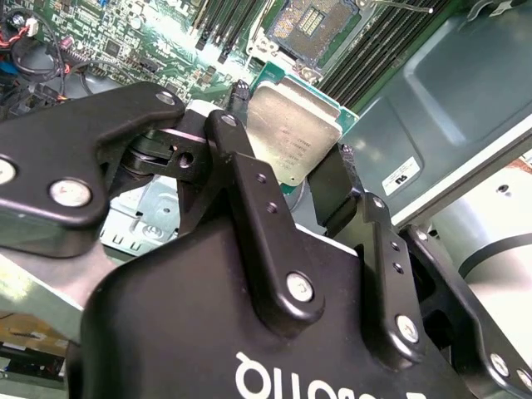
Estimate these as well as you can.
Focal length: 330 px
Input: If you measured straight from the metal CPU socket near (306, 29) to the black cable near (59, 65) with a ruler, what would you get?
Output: 22.0 centimetres
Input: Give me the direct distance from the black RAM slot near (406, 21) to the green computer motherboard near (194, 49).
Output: 17.9 centimetres
